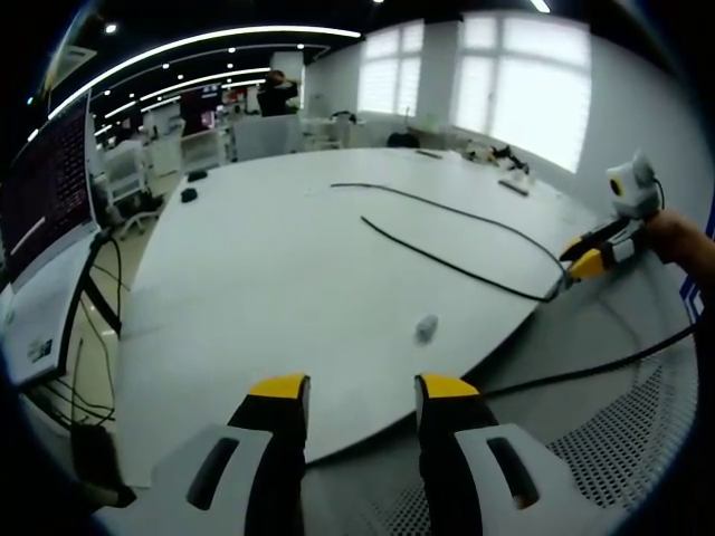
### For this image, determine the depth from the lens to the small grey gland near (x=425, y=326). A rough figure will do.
29 centimeters

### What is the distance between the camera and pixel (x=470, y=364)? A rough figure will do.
26 centimeters

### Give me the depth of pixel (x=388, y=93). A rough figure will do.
287 centimeters

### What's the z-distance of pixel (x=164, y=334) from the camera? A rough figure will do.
25 centimeters

